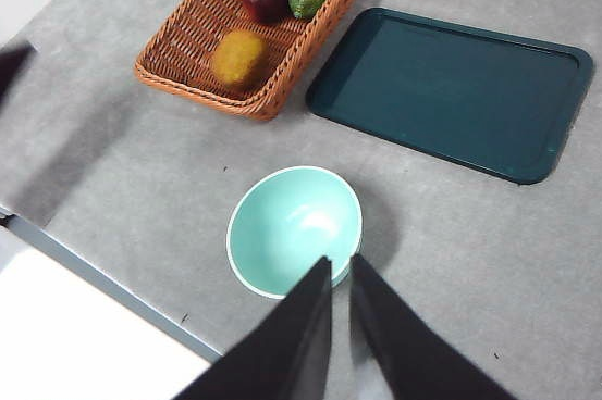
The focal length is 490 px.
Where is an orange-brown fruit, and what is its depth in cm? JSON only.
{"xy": [240, 57], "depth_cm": 54.1}
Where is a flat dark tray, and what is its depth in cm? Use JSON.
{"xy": [451, 90], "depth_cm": 51.2}
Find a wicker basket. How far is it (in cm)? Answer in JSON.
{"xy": [188, 41], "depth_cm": 61.2}
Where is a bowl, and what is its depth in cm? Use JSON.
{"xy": [296, 229], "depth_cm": 46.9}
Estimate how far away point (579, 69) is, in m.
0.483
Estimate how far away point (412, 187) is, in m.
0.470
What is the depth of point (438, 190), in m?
0.461
